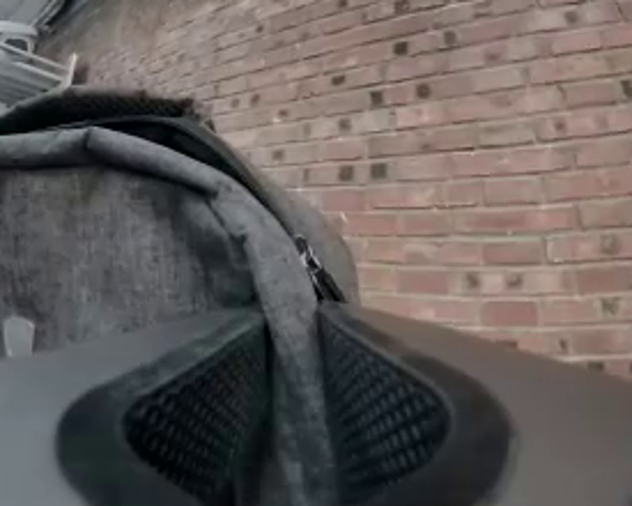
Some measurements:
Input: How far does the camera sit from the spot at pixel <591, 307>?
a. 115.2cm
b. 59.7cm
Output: b.
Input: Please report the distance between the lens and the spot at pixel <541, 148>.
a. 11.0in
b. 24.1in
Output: b.
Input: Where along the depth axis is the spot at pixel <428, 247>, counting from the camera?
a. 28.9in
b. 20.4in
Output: a.
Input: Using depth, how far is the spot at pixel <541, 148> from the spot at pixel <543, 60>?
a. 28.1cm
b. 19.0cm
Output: b.
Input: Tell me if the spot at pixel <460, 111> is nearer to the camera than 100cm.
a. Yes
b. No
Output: a.
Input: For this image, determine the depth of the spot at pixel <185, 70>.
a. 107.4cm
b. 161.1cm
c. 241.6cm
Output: a.
